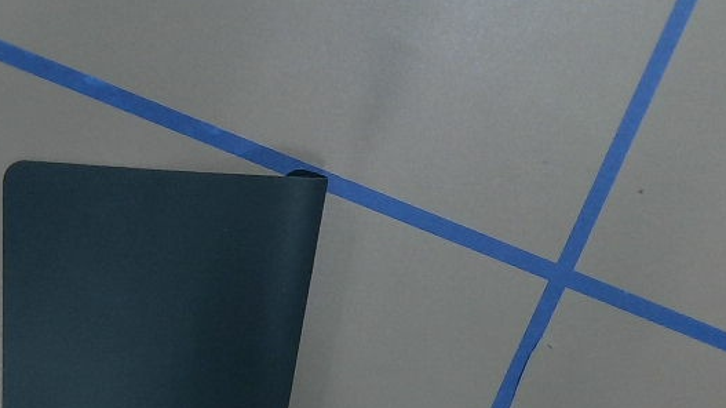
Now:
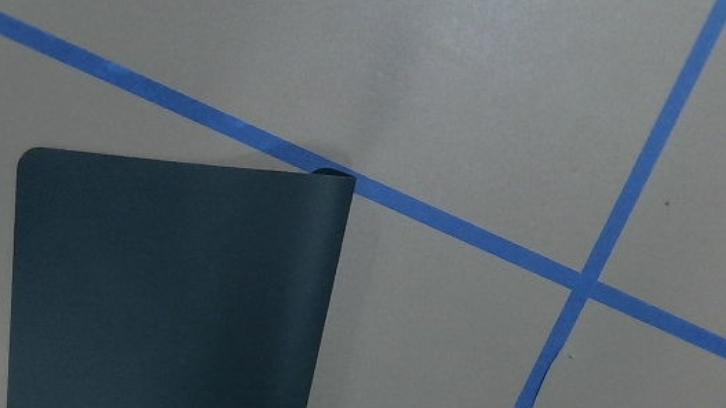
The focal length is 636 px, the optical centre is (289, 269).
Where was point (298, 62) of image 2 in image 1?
[268, 68]
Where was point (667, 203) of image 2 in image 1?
[640, 191]
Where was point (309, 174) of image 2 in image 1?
[283, 176]
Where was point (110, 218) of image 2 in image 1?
[93, 225]
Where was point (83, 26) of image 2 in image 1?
[60, 42]
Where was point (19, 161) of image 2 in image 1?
[5, 174]
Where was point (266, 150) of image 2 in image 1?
[242, 155]
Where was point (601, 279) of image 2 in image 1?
[577, 268]
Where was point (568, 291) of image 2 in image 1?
[544, 281]
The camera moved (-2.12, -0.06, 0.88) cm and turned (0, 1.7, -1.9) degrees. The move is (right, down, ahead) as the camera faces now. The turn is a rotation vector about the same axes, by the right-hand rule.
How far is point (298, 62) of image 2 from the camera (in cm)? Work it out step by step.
Same point in image 1: (268, 68)
Lens distortion: small
Without the rotation = (268, 68) rotated by (0, -1.7, 1.9) degrees = (256, 67)
Disparity in x = 256 - 298 = -42 px
Pixels from centre = 256 - 289 = -33 px
Depth = (focal length × move right - pixels from centre × move ahead) / disparity = (636 × (-2.12) - (-33) × 0.88) / (-42) = (-1348.32 - (-29.04)) / (-42) = -1319.28 / (-42) = 31.4 cm
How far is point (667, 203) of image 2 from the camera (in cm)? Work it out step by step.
Same point in image 1: (640, 191)
Lens distortion: small
Without the rotation = (640, 191) rotated by (0, -1.7, 1.9) degrees = (618, 203)
Disparity in x = 618 - 667 = -49 px
Pixels from centre = 618 - 289 = 329 px
Depth = (focal length × move right - pixels from centre × move ahead) / disparity = (636 × (-2.12) - 329 × 0.88) / (-49) = (-1348.32 - 289.52) / (-49) = -1637.84 / (-49) = 33.4 cm
